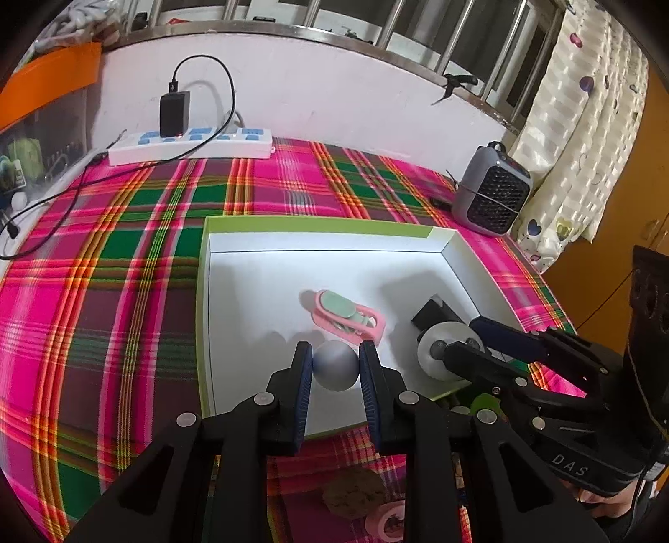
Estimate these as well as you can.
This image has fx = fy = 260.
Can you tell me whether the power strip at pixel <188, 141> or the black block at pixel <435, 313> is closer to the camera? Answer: The black block.
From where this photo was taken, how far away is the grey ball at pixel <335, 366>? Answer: Somewhere near 11.7 cm.
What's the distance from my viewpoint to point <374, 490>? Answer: About 9.1 cm from the camera.
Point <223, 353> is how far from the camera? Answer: It's about 13.8 cm away.
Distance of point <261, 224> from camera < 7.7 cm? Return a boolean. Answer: false
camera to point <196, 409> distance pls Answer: Around 11.2 cm.
